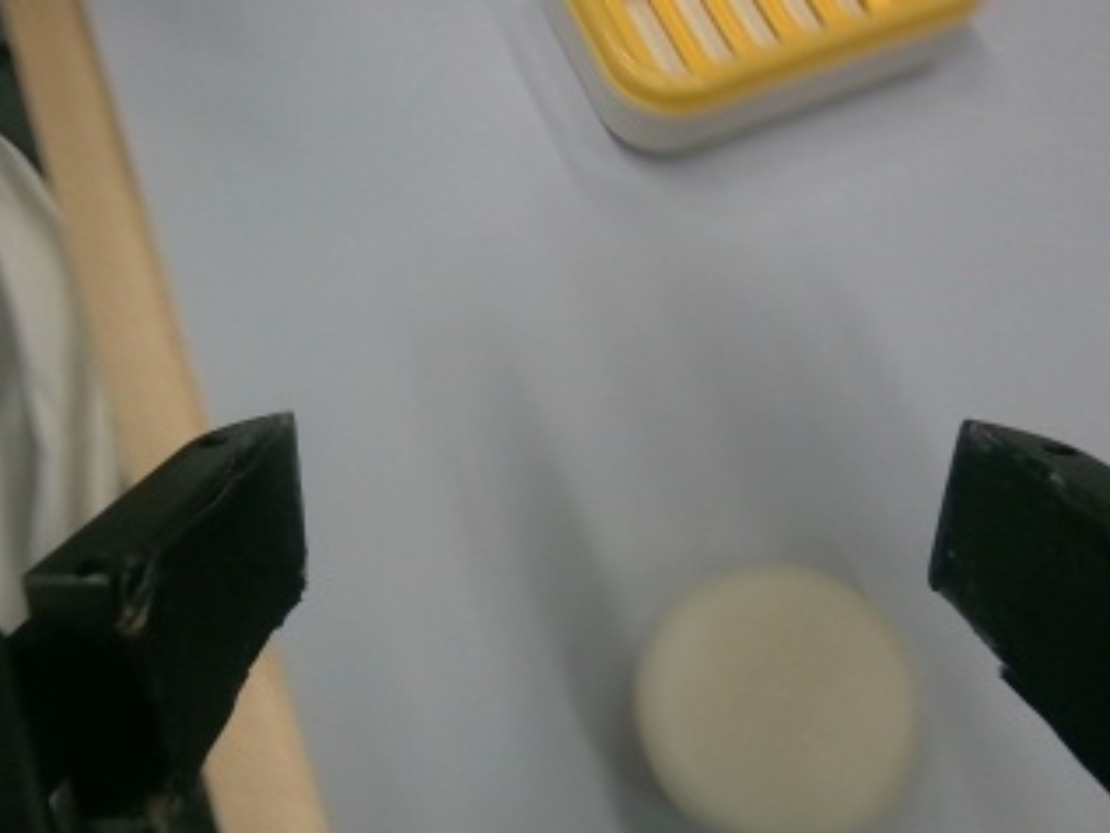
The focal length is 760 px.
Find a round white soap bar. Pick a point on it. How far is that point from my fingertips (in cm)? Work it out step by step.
Where the fingertips would meet: at (601, 463), depth ≈ 11.2 cm
Round white soap bar: at (775, 719), depth ≈ 17.2 cm
Ahead = object depth - fingertip depth = 17.2 - 11.2 = 6.0 cm
Right of the fingertips ≈ 4.4 cm
Down from the fingertips ≈ 6.2 cm
Distance = √(ahead² + right² + down²) = √(6.0² + 4.4² + 6.2²) = 9.7 cm
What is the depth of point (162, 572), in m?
0.066
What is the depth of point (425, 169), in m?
0.251
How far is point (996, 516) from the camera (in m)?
0.078
